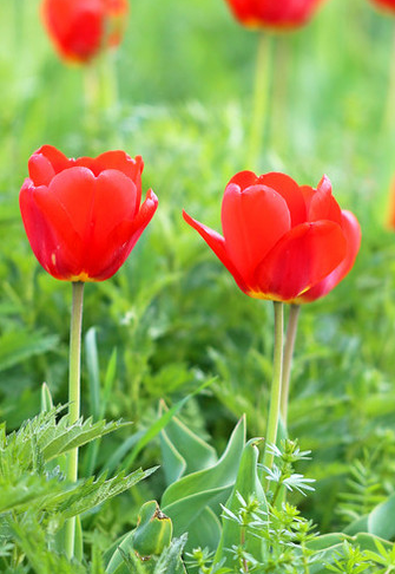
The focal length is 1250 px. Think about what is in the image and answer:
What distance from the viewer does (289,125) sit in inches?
160

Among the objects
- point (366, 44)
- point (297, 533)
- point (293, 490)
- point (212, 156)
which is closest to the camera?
point (297, 533)

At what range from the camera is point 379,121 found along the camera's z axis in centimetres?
457

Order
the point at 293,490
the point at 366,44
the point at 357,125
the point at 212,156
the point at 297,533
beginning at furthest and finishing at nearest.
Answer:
the point at 366,44 > the point at 357,125 > the point at 212,156 > the point at 293,490 > the point at 297,533

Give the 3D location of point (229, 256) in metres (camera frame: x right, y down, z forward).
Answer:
(0.04, -0.04, 1.52)

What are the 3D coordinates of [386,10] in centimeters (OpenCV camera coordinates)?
(46, -68, 306)

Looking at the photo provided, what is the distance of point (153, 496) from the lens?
2.08 m

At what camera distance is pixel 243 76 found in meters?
4.93

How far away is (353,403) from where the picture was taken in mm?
2146

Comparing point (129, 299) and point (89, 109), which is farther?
point (89, 109)

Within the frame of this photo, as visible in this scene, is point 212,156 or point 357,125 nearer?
point 212,156

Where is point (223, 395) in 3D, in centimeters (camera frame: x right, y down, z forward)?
(4, 17, 198)

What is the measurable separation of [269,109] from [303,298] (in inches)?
101

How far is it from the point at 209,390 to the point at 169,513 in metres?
0.50

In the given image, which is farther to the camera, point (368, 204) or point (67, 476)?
point (368, 204)

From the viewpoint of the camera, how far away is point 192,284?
2.31 m

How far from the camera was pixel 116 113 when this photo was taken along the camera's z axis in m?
2.64

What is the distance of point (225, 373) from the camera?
2.09 metres

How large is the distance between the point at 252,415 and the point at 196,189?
1.79 feet

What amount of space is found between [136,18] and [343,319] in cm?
261

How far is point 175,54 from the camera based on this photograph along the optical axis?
4.77 metres

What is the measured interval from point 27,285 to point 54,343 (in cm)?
18

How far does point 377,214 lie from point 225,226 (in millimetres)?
1293
